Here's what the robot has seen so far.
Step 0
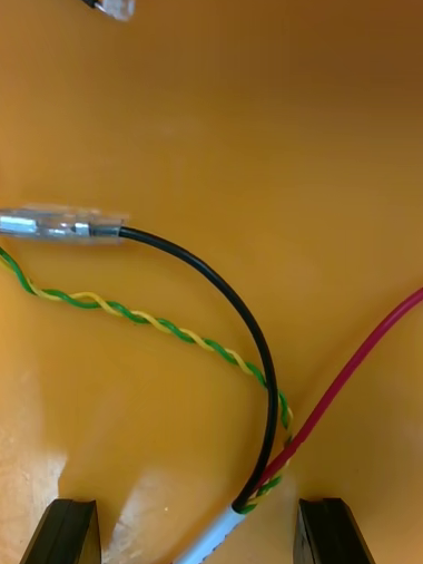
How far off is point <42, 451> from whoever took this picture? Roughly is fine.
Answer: Its depth is about 10 centimetres.
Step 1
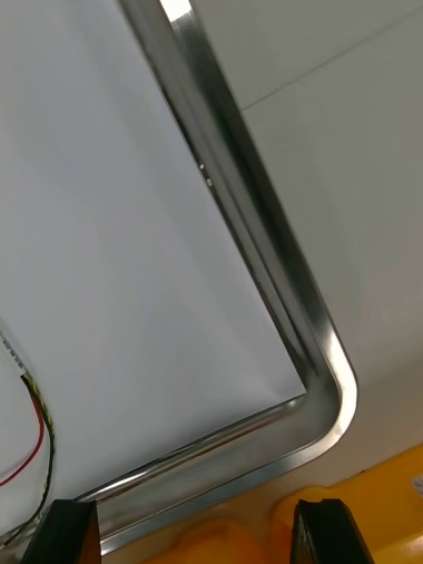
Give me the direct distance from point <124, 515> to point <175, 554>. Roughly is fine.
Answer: The distance is about 6 centimetres.
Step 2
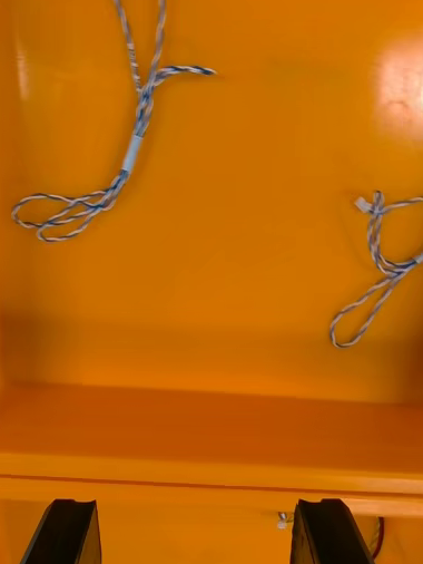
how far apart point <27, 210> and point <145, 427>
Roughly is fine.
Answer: I'd say 15 centimetres.
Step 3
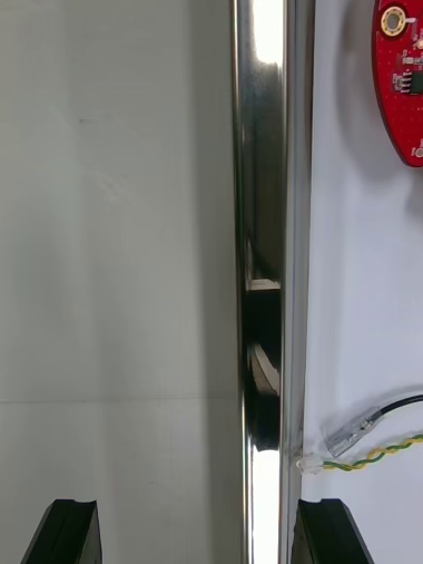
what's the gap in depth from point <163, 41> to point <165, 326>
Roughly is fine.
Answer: Looks like 2 centimetres.
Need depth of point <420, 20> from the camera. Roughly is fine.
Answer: Close to 11 centimetres.
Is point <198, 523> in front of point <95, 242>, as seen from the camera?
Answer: No.
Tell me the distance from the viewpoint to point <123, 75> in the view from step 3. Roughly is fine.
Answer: Roughly 12 centimetres.
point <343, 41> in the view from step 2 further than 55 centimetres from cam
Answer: No.
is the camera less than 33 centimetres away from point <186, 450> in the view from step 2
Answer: Yes.
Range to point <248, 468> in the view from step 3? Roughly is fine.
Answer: 14 centimetres.
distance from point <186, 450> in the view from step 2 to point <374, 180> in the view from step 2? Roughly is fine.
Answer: Close to 19 centimetres.
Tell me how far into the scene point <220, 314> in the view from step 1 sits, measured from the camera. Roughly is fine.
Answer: Around 24 centimetres.
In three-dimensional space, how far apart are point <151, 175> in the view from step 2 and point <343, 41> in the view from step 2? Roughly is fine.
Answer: It comes to 12 centimetres.
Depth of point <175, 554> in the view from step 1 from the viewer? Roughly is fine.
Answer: Its depth is about 27 centimetres.
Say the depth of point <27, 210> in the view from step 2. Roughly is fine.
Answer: Point <27, 210> in the view from step 2 sits about 25 centimetres away.
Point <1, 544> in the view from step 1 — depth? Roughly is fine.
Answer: 25 centimetres, roughly.
